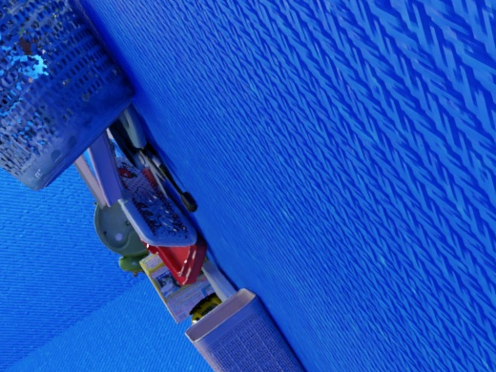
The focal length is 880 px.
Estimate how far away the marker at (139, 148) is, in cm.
116.4
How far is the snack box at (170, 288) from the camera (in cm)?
127.9
